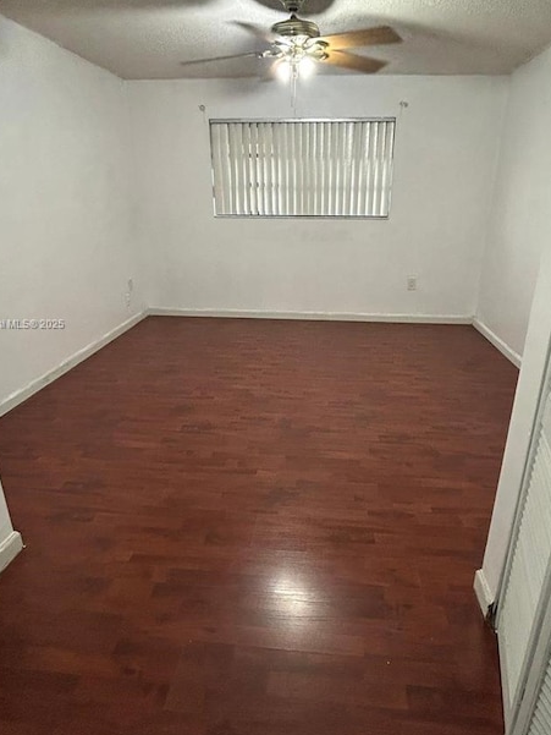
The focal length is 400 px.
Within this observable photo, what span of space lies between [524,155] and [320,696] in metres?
3.86

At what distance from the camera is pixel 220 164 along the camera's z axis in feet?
13.3

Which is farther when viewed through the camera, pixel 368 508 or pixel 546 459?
pixel 368 508

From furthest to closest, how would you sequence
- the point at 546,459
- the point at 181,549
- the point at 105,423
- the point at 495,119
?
the point at 495,119
the point at 105,423
the point at 181,549
the point at 546,459

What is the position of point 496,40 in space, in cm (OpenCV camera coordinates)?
(157, -232, 252)

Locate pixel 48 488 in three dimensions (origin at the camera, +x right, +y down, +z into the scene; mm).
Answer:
(-1134, 586, 2177)

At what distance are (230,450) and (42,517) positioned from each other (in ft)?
3.06

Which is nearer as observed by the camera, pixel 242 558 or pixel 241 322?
pixel 242 558

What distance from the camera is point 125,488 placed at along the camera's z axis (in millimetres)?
2158

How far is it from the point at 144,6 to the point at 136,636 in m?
3.08

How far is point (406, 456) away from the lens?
2306 mm

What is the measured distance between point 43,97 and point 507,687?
407 cm

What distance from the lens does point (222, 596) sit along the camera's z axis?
5.26ft

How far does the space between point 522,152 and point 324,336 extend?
2398 mm

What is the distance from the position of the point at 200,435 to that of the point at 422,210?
3.16 metres

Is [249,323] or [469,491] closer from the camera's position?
[469,491]

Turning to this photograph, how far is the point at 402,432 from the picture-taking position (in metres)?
2.53

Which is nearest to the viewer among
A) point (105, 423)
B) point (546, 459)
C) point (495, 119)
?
point (546, 459)

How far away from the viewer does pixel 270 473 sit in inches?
86.9

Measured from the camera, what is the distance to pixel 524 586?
1171mm

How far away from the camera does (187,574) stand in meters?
1.70

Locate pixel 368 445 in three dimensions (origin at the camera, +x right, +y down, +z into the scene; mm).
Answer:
(558, 439, 2408)

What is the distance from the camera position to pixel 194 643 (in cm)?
146
